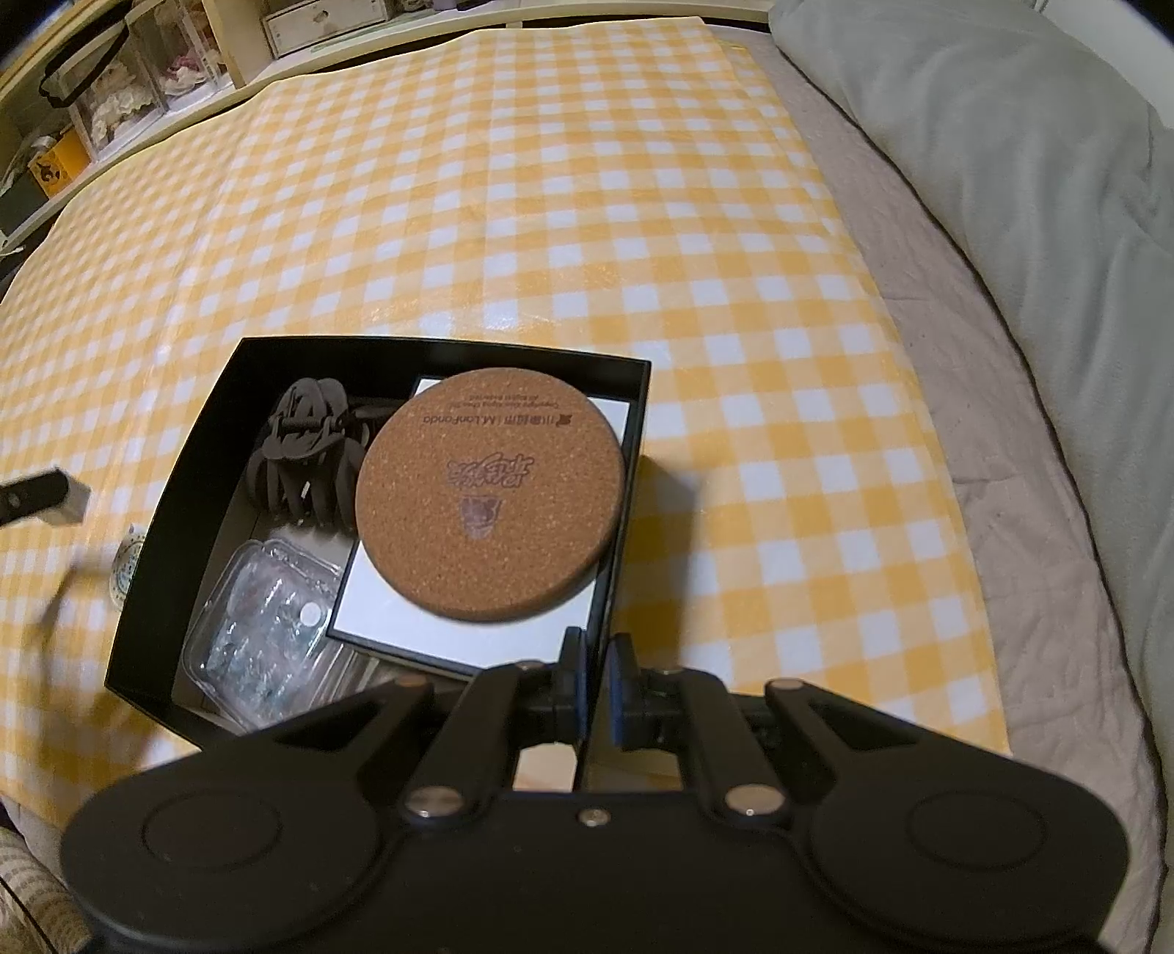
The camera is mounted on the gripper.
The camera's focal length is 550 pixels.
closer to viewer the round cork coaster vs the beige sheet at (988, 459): the round cork coaster
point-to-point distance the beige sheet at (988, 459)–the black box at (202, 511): 40.0 cm
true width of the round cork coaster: 9.6 cm
